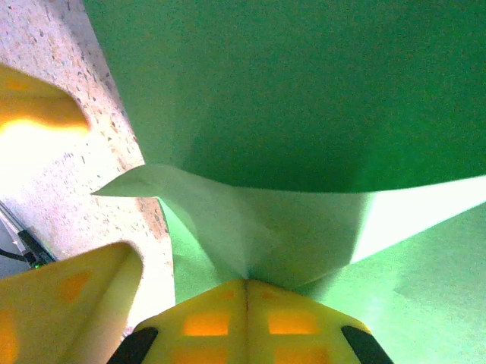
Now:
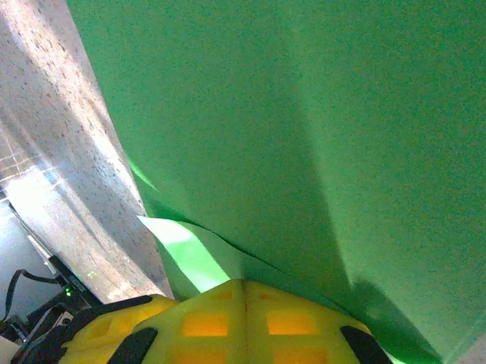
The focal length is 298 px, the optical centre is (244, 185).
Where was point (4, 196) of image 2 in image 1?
out of view
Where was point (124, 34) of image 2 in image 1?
out of view
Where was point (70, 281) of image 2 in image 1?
[40, 258]
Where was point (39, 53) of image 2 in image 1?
out of view
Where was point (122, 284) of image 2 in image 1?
hidden
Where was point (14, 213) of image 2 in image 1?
out of view
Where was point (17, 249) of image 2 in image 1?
out of view
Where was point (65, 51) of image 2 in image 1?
out of view
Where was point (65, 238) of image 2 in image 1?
[39, 202]
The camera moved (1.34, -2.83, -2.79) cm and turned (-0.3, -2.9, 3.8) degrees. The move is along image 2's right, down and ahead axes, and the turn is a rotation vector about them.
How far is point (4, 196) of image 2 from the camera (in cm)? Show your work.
Same point in image 1: out of view, so can't triangulate
Estimated depth ≈ 57.7 cm
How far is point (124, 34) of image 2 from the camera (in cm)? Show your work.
Same point in image 1: out of view, so can't triangulate
Estimated depth ≈ 7.2 cm
